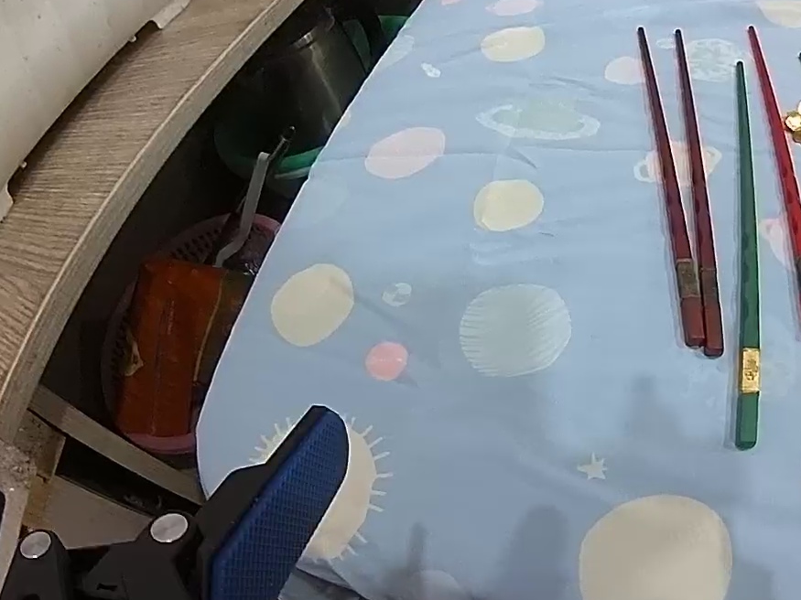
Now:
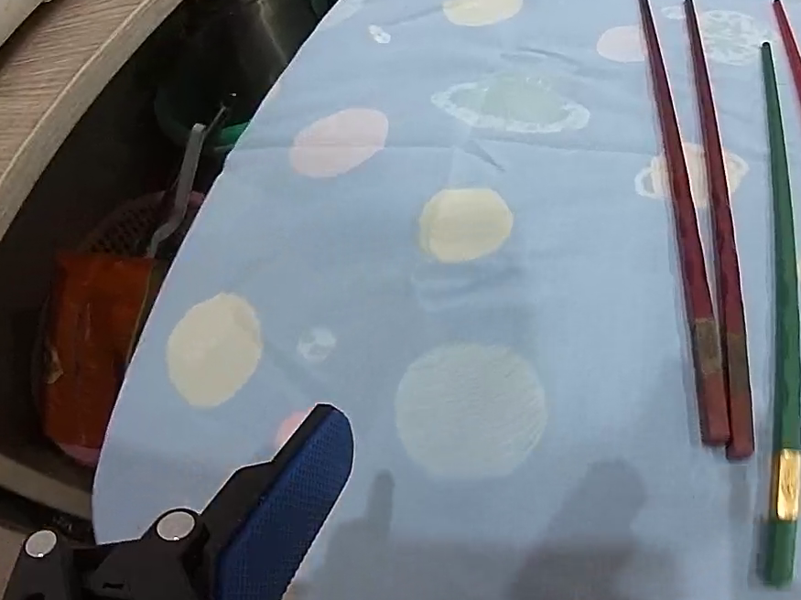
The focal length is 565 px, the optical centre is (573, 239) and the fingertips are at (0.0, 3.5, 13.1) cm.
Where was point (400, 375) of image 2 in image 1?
[463, 310]
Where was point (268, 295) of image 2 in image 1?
[357, 263]
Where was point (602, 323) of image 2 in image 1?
[611, 266]
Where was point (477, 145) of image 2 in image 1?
[515, 150]
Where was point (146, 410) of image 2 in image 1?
[252, 356]
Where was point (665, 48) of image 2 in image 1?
[658, 71]
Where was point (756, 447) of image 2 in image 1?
[726, 347]
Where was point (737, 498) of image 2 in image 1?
[713, 383]
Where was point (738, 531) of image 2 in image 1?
[715, 407]
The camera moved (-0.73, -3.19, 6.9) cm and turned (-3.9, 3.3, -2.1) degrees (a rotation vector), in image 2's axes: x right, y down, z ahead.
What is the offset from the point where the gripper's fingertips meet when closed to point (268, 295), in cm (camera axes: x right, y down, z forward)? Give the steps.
Same point in image 1: (357, 263)
Lens distortion: too large to triangulate
Estimated depth ~ 19.1 cm
Right of the camera ~ -11.5 cm
Down from the camera ~ 2.1 cm
Offset = (right, down, depth) - fingertips = (-11.5, 2.1, 19.1) - (0.0, 3.5, 13.1) = (-11.5, -1.4, 6.0) cm
Would the fingertips close on that exact spot? no
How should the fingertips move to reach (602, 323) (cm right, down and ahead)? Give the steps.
Same point in image 1: (611, 266)
Lens distortion: small
With the camera's turn undone = (611, 266) rotated by (3.9, -3.3, 2.1) degrees = (578, 228)
Parallax in y = 228 - 323 = -95 px
Pixels from centre = 228 - 239 = -11 px
Depth = (focal length * move down - pixels from centre * move ahead) / parallax = (565 * (-3.19) - (-11) * 6.9) / (-95) = (-1802.35 - (-75.9)) / (-95) = -1726.45 / (-95) = 18.2 cm
Right of the camera = (x - centre x) * depth / focal length = (602 - 573) * 18.2 / 565 = 0.9 cm
Down from the camera = (y - centre y) * depth / focal length = (323 - 239) * 18.2 / 565 = 2.7 cm
Offset = (right, down, depth) - fingertips = (0.9, 2.7, 18.2) - (0.0, 3.5, 13.1) = (0.9, -0.8, 5.1) cm
Would the fingertips close on that exact spot? no
